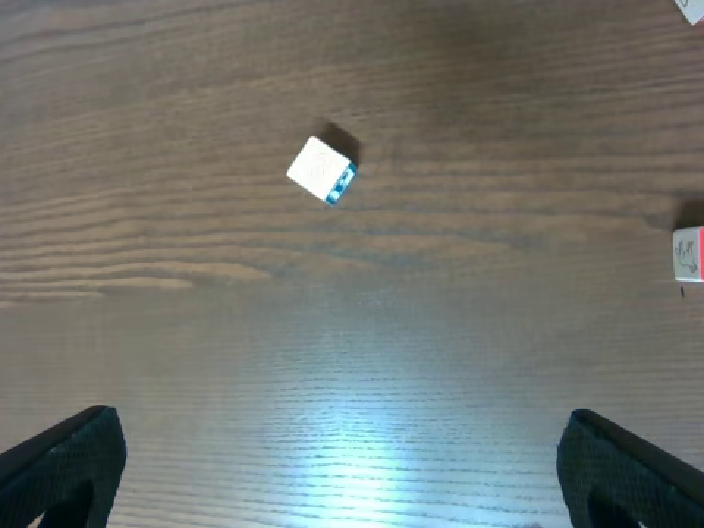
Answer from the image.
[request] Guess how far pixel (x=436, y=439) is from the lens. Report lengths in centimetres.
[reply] around 31 cm
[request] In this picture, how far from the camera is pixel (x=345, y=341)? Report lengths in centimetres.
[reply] around 32 cm
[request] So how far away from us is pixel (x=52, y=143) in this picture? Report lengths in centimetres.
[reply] around 37 cm
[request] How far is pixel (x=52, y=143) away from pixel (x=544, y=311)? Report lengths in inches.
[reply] around 15 in
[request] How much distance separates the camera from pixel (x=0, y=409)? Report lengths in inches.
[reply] around 15 in
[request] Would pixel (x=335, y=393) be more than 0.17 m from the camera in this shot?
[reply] yep
